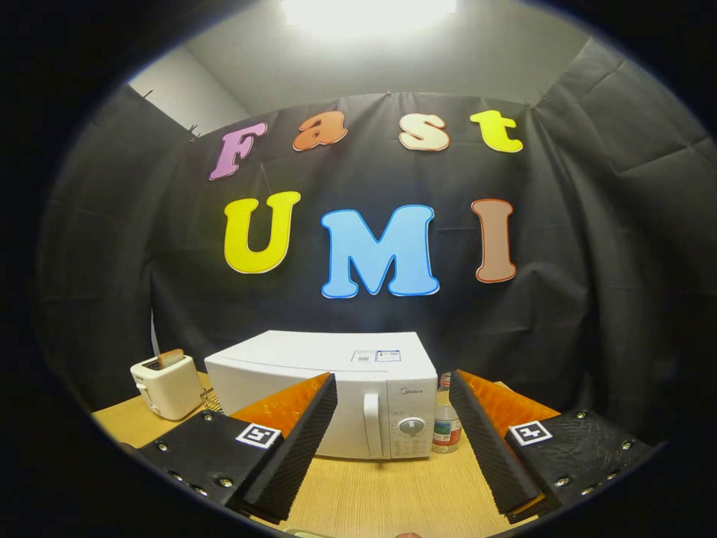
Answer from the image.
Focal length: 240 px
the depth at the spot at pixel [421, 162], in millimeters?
716mm

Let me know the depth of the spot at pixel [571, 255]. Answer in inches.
22.2in

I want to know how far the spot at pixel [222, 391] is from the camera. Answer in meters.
0.321m

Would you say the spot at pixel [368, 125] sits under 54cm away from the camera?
No

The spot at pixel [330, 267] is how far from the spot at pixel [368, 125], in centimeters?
61.1cm

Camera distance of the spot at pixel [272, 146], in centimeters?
82.8cm

